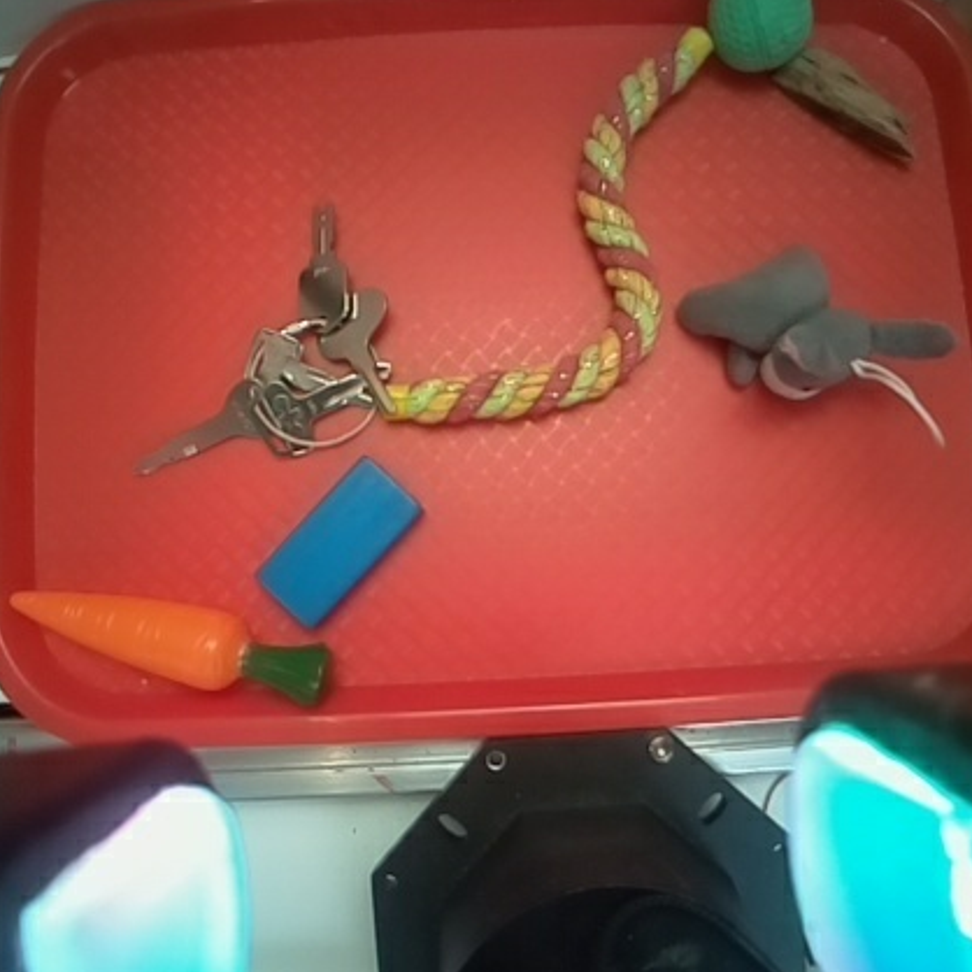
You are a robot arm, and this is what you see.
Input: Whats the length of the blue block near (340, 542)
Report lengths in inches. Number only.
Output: 2.3
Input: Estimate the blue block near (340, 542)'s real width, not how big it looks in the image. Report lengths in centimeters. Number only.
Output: 2.9
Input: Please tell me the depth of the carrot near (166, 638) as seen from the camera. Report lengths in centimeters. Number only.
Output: 26.4
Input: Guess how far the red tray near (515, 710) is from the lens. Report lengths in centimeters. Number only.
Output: 25.8
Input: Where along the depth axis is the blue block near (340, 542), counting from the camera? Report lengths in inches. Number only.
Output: 10.7
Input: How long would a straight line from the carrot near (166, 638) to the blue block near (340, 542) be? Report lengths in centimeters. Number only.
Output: 6.9
